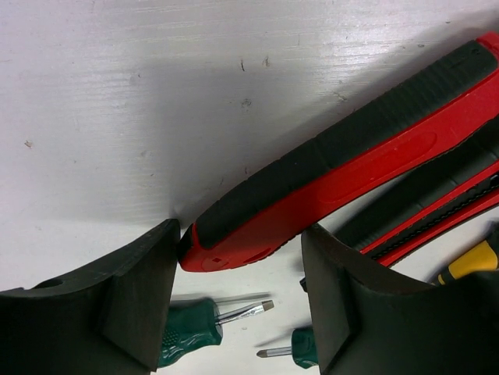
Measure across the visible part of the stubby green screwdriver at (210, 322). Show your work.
True size ~ 2.8 cm
Edges: (201, 300), (219, 344)
Apparent size = sqrt((219 - 201)**2 + (344 - 300)**2) = 48 px
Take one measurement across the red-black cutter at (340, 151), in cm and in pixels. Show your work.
True size ~ 2.8 cm
Edges: (327, 129), (365, 192)
Apparent size = sqrt((365 - 327)**2 + (192 - 129)**2) = 74 px
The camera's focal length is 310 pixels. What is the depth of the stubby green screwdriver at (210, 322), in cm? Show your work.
Distance from the camera = focal length * true size / apparent size = 310 * 2.8 / 48 = 18.1 cm
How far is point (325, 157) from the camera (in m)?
0.109
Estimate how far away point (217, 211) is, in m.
0.127
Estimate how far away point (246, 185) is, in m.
0.123
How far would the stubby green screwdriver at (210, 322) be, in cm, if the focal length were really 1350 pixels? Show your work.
Distance from the camera = focal length * true size / apparent size = 1350 * 2.8 / 48 = 78.7 cm
